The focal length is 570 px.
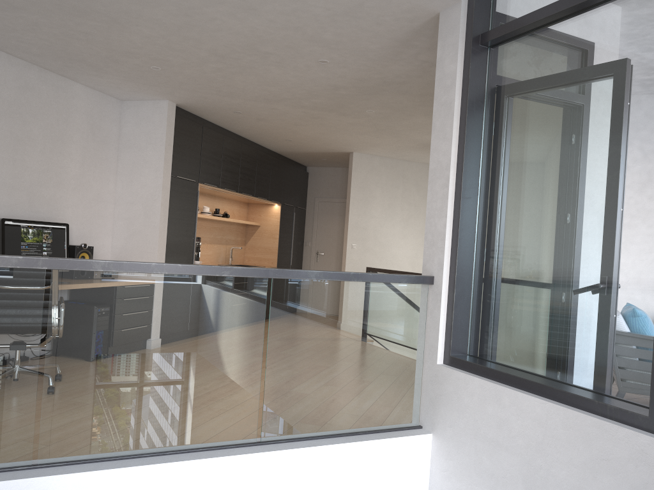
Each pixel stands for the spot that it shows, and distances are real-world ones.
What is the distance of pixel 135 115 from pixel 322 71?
2556 millimetres

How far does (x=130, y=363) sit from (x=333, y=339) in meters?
1.05

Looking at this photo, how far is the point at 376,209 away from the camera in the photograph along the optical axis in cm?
879

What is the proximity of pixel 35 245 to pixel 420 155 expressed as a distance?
5452mm

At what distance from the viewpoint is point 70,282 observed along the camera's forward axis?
2.45 m

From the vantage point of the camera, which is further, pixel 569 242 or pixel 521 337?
pixel 521 337

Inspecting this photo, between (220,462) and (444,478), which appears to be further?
(444,478)

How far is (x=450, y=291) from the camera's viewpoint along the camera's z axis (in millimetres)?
3253

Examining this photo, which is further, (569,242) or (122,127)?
(122,127)

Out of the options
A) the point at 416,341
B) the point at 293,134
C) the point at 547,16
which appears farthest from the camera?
the point at 293,134

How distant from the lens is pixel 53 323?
243 cm

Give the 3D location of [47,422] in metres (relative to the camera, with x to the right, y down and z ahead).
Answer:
(-1.20, 0.76, 2.43)

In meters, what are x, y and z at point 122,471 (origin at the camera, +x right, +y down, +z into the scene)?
(-0.89, 0.99, 2.48)

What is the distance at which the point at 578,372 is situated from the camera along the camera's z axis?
2612 millimetres

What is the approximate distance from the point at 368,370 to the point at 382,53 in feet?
7.85

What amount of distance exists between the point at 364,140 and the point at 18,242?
4.40 metres

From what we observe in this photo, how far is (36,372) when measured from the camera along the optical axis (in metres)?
2.40

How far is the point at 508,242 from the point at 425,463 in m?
1.34

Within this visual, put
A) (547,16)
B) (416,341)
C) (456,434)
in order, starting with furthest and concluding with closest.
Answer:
(416,341)
(456,434)
(547,16)

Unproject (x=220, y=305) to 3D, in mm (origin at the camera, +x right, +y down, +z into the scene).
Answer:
(-522, 297, 2761)

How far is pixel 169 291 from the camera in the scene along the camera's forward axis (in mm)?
2649

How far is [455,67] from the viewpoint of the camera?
3.28m

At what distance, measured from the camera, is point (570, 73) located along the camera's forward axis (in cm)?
276
